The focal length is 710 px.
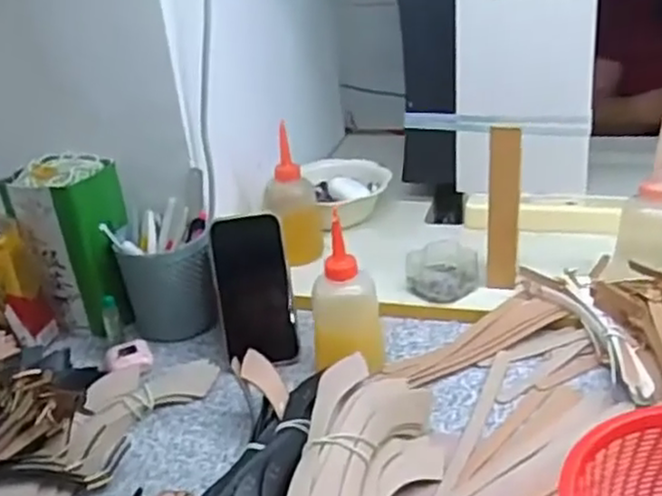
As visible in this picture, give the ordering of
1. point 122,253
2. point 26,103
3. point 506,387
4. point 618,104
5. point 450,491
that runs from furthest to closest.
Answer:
point 618,104
point 26,103
point 122,253
point 506,387
point 450,491

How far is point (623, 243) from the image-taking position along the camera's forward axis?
28.02 inches

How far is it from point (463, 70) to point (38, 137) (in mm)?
514

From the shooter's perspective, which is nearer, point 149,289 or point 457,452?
point 457,452

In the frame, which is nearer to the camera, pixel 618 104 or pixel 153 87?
pixel 153 87

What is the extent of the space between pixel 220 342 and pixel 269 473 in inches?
9.33

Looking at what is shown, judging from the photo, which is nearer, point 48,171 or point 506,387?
point 506,387

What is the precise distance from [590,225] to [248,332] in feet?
1.24

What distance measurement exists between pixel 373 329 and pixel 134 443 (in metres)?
0.23

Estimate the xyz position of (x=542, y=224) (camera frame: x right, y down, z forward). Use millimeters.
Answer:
(233, -26, 785)

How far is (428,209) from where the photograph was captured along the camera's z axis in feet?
3.12

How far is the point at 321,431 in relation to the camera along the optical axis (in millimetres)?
538

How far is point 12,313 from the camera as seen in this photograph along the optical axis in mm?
705

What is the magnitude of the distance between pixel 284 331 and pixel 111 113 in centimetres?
36.3

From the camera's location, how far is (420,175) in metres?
0.94

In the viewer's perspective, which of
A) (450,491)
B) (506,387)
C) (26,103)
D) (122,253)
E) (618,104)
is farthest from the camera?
(618,104)

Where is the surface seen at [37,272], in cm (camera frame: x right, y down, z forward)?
(-30.0, 2.5, 73.3)

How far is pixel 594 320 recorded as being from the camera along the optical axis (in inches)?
25.90

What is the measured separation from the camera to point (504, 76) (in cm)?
86.6

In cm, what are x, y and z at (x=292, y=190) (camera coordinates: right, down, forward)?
(-4.3, -6.5, 80.4)

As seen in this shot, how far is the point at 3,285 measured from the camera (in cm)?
69.2

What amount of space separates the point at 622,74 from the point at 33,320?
99.2cm

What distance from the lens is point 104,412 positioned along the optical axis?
627 millimetres
